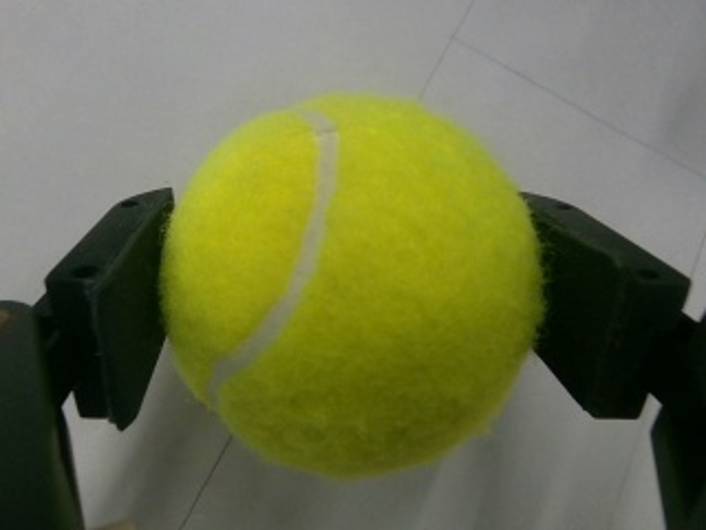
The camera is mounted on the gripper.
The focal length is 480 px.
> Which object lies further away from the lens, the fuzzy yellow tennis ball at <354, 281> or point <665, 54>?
point <665, 54>
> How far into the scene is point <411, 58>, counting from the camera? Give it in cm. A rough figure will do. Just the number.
14
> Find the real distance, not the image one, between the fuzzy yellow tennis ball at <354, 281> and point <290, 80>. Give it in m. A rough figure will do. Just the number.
0.09
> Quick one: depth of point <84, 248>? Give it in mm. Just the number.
77
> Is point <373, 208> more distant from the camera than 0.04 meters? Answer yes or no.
yes
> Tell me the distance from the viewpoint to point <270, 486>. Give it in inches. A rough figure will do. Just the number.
4
